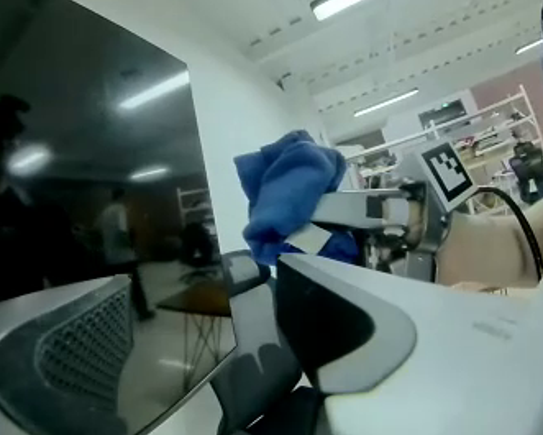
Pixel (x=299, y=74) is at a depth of 316.4 cm.
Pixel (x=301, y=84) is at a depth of 332.4 cm.
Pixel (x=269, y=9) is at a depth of 171.9 cm.
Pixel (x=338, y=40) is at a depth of 250.1 cm.
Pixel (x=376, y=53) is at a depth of 304.6 cm.
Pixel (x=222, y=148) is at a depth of 150.7 cm.
